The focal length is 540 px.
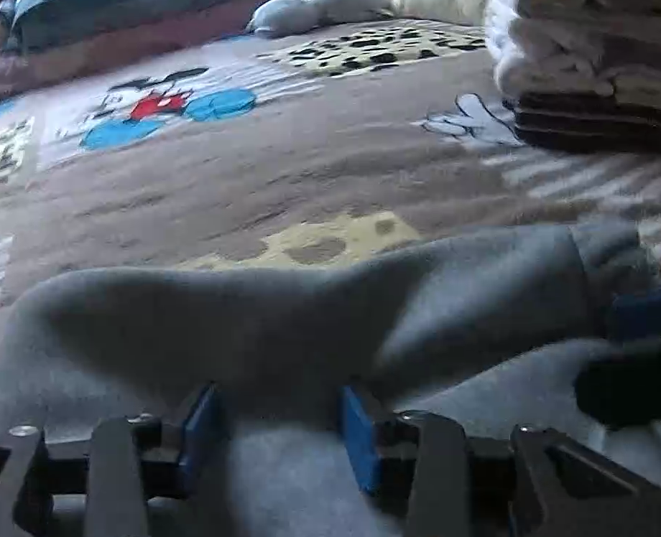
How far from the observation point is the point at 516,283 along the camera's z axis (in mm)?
140

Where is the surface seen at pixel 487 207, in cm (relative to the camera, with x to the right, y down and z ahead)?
(8.7, -3.4, 28.6)

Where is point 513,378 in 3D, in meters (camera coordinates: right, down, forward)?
(0.047, 0.028, 0.129)

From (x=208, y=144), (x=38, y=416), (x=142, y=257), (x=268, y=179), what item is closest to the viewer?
(x=38, y=416)

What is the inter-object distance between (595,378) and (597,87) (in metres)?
0.293

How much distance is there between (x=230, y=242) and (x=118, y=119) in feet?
1.180

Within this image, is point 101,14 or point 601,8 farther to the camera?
point 101,14

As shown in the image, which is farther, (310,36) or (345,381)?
(310,36)

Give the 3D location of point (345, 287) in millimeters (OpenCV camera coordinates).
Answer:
(4, 5, 154)

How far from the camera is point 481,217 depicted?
27.7 centimetres

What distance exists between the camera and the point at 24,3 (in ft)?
2.956

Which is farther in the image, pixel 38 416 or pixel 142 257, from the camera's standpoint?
pixel 142 257

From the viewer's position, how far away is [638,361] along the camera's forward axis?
0.389 ft

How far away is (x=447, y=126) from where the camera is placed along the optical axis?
1.278 ft

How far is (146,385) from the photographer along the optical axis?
0.143m

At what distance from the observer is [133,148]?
44.3cm

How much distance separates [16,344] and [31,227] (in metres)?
0.225

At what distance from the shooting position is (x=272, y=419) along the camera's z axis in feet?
0.469

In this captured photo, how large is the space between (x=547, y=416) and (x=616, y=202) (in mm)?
200

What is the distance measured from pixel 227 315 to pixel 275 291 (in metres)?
0.015

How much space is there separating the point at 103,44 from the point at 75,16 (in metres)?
0.093

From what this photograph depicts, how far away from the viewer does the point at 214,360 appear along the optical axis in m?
0.147

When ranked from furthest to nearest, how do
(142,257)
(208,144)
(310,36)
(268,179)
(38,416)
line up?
1. (310,36)
2. (208,144)
3. (268,179)
4. (142,257)
5. (38,416)
